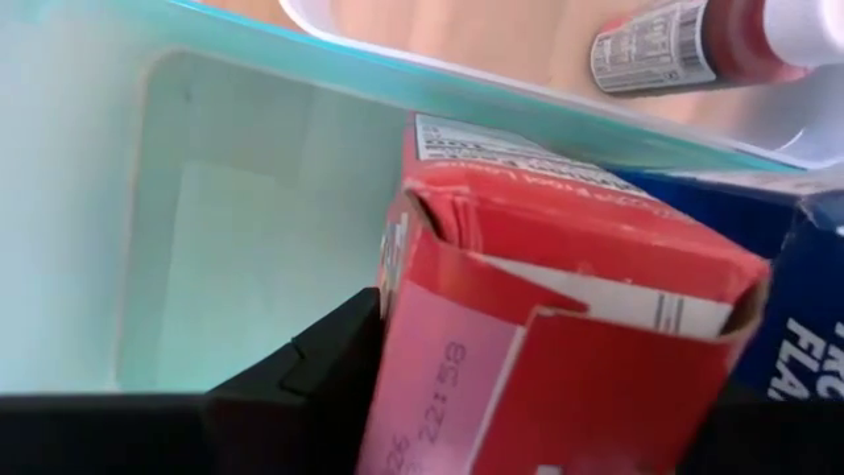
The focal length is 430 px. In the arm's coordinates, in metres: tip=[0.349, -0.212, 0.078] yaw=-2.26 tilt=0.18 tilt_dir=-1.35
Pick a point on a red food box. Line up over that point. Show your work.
Red food box: at (572, 302)
Spot straight below the gripper: (461, 307)
Error right in the picture ≈ 0.002 m
Error up in the picture ≈ 0.023 m
Picture right, in the arm's axes = (cos(yaw), sin(yaw)) = (cos(-2.26), sin(-2.26)) = (-0.636, -0.772)
Picture up, in the arm's axes = (-sin(yaw), cos(yaw)) = (0.772, -0.636)
Move = error right × picture right + error up × picture up = 0.002 × (-0.636, -0.772) + 0.023 × (0.772, -0.636) = (0.016, -0.016) m
New position = tip + move = (0.349, -0.212) + (0.016, -0.016) = (0.365, -0.228) m
Distance to move = √(0.016² + (-0.016)²) = 0.023 m
Lined up to begin with (within 0.02 m)? 0.023 ≥ 0.02, so no
